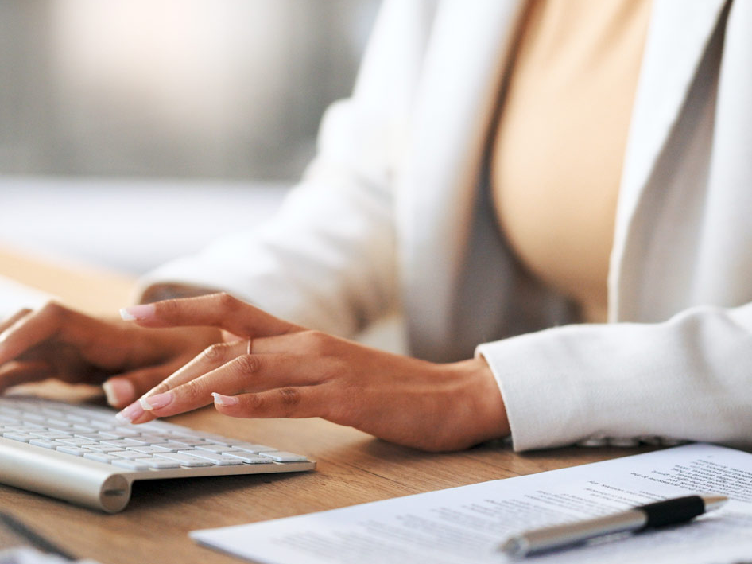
| depth to the silver pen | 0.567m. |
